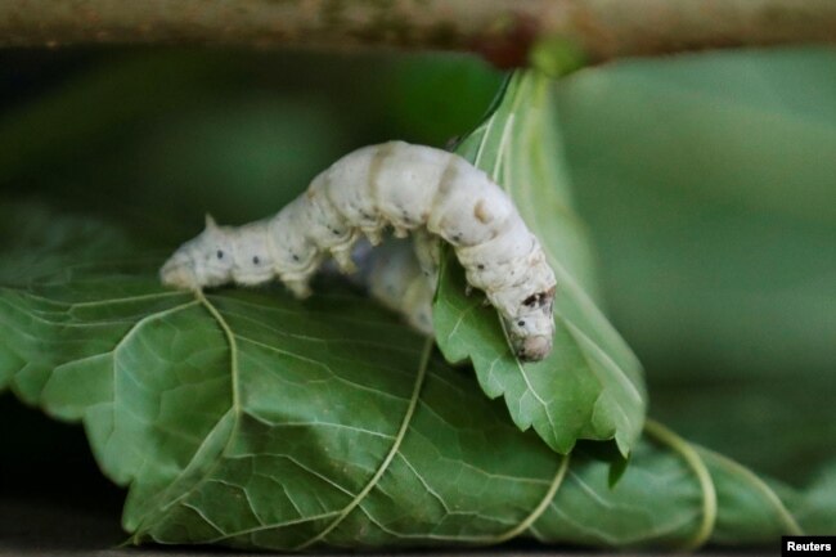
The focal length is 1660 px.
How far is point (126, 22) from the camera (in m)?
0.206
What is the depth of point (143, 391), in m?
0.208
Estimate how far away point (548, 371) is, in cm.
21.5
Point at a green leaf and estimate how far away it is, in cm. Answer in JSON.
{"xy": [583, 332], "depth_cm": 22.8}
